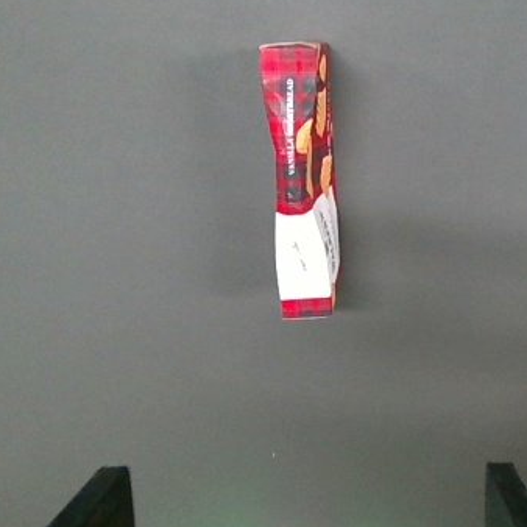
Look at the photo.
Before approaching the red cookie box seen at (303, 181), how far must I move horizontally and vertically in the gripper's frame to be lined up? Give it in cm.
left by 2.2, up by 7.2
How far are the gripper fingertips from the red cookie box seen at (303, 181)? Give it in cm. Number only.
33.6
